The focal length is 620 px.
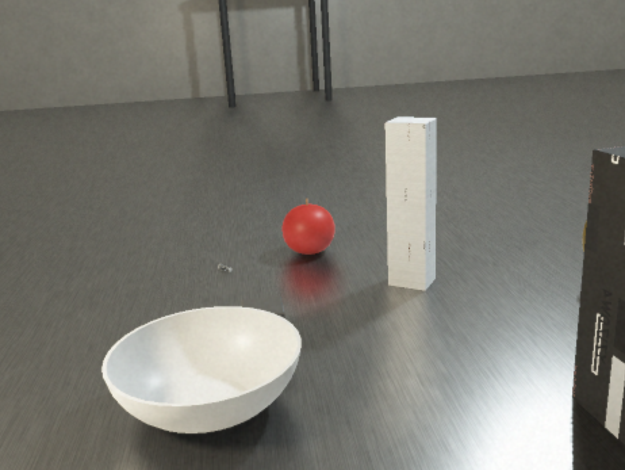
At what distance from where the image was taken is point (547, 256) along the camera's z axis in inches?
30.93

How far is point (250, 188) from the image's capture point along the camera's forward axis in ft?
3.924

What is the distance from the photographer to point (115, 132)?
1978mm

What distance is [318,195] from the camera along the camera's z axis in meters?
1.122

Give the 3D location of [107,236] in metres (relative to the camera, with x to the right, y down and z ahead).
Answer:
(-0.317, 0.002, 0.967)

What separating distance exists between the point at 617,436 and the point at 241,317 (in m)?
0.319

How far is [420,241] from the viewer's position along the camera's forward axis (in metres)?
0.692

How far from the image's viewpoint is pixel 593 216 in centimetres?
44.3

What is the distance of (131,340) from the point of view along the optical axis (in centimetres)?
53.8

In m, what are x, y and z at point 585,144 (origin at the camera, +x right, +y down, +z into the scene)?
(0.622, -0.207, 1.414)

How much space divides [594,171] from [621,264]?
68mm

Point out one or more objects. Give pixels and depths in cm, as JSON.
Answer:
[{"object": "bowl", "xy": [203, 367], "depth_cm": 56.2}, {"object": "box", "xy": [411, 201], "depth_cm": 68.1}]

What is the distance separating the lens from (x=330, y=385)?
53.7cm

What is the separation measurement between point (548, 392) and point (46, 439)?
401mm

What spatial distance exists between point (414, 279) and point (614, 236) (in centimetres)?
30.5

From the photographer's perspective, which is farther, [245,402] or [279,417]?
[279,417]
